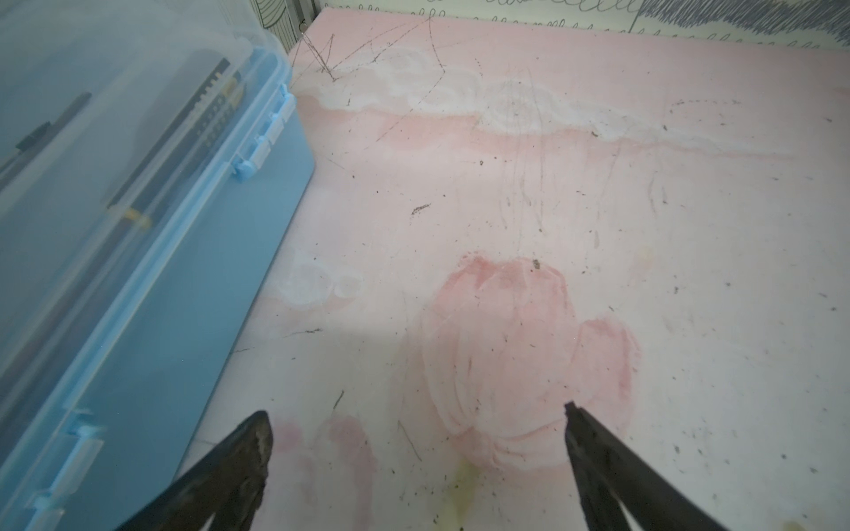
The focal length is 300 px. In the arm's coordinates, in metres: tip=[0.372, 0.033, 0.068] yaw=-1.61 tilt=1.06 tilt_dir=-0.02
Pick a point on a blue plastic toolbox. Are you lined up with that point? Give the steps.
Blue plastic toolbox: at (157, 159)
Going straight down, the gripper lands at: (422, 441)
Error right in the image ≈ -0.106 m
Error up in the image ≈ 0.088 m
Image right, in the arm's axes = (cos(yaw), sin(yaw)) = (cos(-1.61), sin(-1.61)) = (-0.039, -0.999)
Image up, in the arm's axes = (-sin(yaw), cos(yaw)) = (0.999, -0.039)
Move = error right * image right + error up * image up = -0.106 * (-0.039, -0.999) + 0.088 * (0.999, -0.039) = (0.092, 0.102) m
Goal = tip + move = (0.372, 0.033) + (0.092, 0.102) = (0.464, 0.135) m
Distance to move = sqrt(0.092^2 + 0.102^2) = 0.137 m
Lined up (within 0.02 m)? 0.137 >= 0.02, so no
